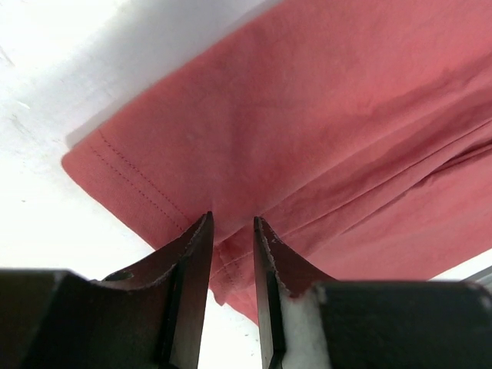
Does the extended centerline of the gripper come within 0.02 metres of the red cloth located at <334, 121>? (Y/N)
N
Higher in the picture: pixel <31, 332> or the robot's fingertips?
the robot's fingertips
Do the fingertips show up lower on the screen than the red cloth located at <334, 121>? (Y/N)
Y
